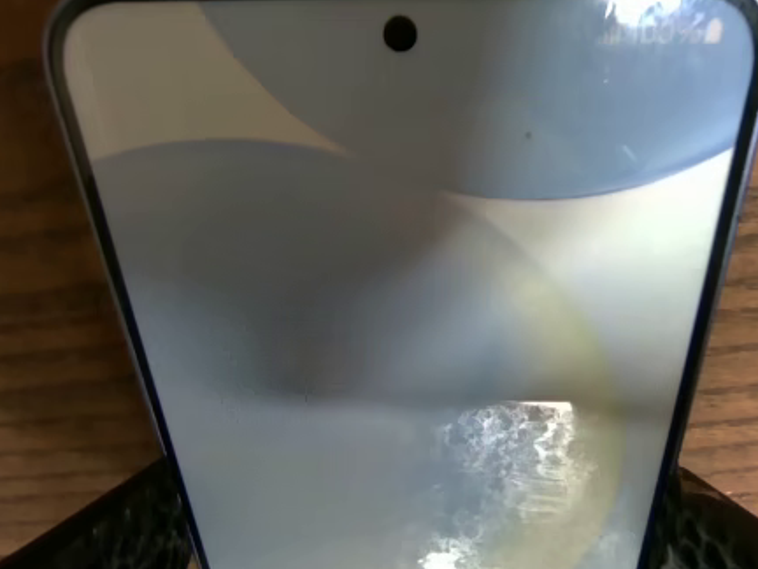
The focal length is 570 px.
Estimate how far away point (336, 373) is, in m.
0.076
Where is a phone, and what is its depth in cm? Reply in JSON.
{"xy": [413, 167], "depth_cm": 6.4}
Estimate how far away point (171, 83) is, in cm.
6.0
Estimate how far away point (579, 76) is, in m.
0.059
